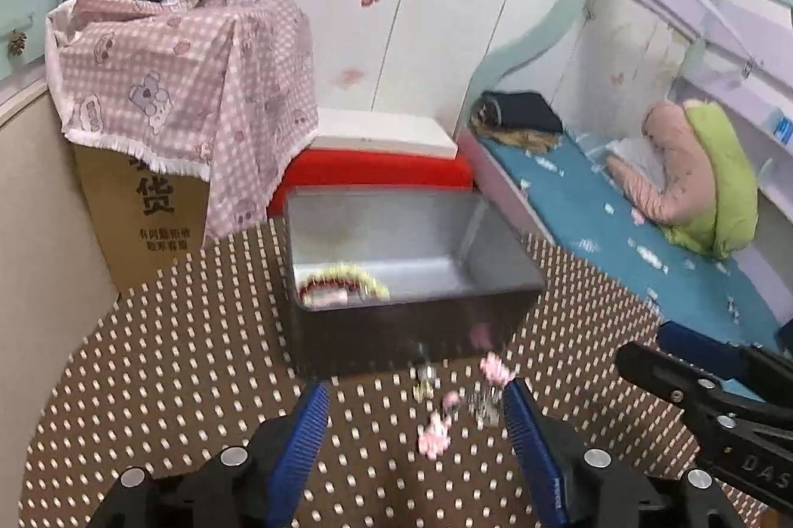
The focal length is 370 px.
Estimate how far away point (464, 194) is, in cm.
25.7
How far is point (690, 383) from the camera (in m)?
0.119
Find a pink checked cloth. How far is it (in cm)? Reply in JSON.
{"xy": [200, 83], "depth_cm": 49.4}
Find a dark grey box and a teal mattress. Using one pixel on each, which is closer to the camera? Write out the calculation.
Dark grey box: at (462, 279), depth ≈ 29.5 cm
Teal mattress: at (693, 290), depth ≈ 98.1 cm
Compare the depths: 29.5 < 98.1
Closer to the camera: dark grey box
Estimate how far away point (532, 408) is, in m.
0.099
